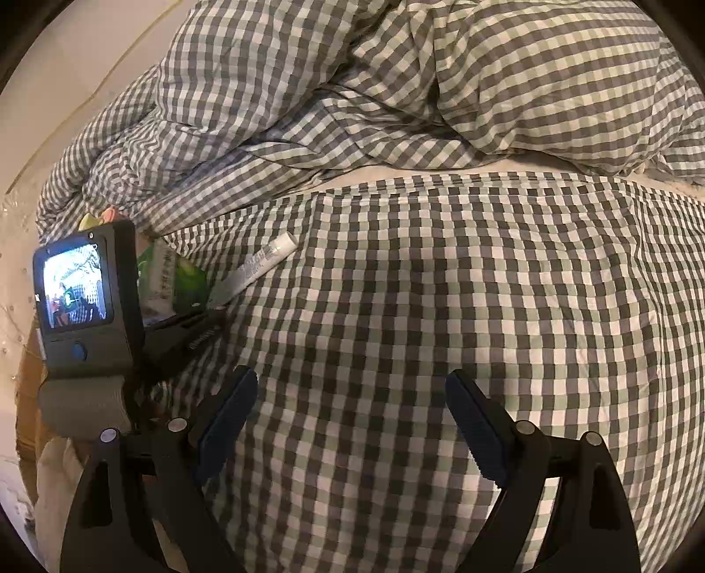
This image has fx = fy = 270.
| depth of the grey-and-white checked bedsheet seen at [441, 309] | 18 centimetres |
